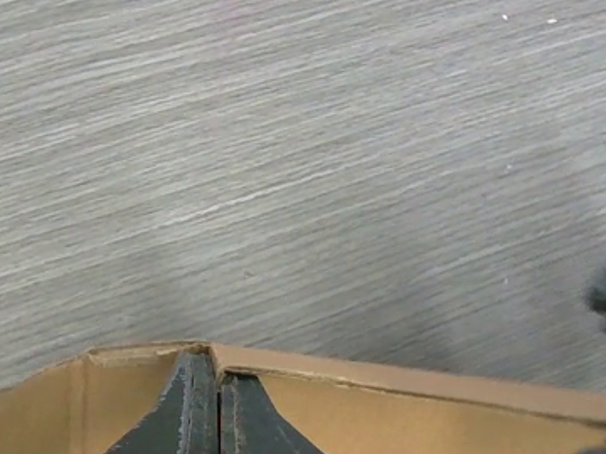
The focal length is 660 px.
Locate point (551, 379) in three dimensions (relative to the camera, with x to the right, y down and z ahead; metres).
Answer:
(0.095, 0.059, 0.261)

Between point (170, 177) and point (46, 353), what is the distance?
0.082 metres

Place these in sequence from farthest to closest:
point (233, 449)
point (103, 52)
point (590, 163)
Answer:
1. point (590, 163)
2. point (103, 52)
3. point (233, 449)

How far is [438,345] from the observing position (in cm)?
25.6

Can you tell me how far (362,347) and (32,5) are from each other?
0.189 m

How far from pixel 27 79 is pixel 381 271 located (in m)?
0.157

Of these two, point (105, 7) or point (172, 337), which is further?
point (105, 7)

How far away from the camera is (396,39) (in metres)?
0.295

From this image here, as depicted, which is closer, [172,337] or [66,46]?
[172,337]

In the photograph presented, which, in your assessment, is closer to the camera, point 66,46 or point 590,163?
point 66,46

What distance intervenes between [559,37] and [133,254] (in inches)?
8.22

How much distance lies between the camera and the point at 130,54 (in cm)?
26.8

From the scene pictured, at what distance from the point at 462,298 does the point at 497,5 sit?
0.134 meters

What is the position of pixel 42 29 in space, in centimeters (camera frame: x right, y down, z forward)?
(-10.4, -7.9, 26.4)

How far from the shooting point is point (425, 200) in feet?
0.898

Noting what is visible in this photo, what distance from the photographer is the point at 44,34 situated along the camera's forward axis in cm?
26.4

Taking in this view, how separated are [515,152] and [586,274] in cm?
5.8

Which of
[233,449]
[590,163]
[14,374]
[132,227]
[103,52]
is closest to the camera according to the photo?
[233,449]

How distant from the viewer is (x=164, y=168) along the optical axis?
0.256 m

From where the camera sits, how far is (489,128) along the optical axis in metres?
0.290

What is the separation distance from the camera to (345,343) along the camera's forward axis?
249 millimetres

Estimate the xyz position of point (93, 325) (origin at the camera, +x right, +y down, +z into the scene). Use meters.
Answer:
(-0.076, 0.036, 0.232)

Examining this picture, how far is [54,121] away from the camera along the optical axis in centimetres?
25.3
